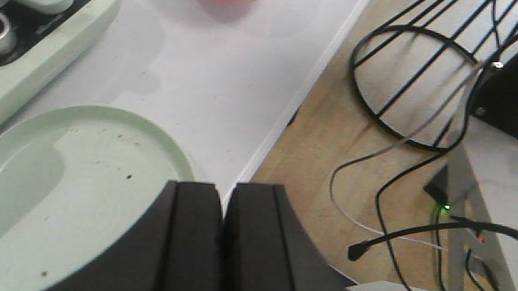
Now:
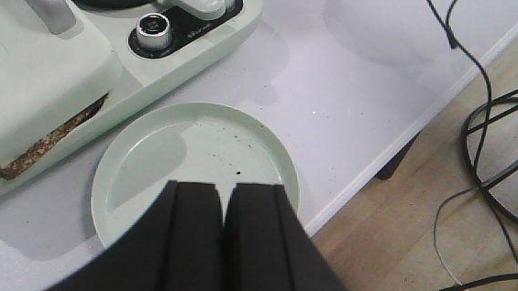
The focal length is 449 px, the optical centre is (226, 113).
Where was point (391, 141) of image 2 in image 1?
[281, 108]
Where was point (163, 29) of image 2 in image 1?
[2, 31]
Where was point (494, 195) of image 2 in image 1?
[385, 121]
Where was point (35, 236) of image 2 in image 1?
out of view
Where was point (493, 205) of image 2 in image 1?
[387, 129]
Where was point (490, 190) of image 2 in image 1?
[381, 117]
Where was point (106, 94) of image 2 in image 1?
out of view
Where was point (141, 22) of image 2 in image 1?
out of view
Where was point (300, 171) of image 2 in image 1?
[195, 160]
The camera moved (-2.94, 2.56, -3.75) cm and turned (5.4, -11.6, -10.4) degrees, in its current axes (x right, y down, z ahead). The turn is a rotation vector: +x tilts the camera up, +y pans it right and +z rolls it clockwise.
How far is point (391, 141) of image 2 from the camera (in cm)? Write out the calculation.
Same point in image 1: (281, 108)
Lens distortion: small
Without the rotation = (281, 108) rotated by (-5.4, 11.6, 10.4) degrees = (373, 170)
Shift in y = 170 - 141 = 29 px
Pixels from centre = 170 - 113 = 57 px
Depth = (focal length × move down - pixels from centre × move ahead) / shift = (449 × 2.56 - 57 × (-3.75)) / 29 = (1149.44 - (-213.75)) / 29 = 1363.19 / 29 = 47.0 cm
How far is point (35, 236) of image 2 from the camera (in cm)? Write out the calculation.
Same point in image 1: out of view, so can't triangulate
Depth by eye ≈ 39.2 cm
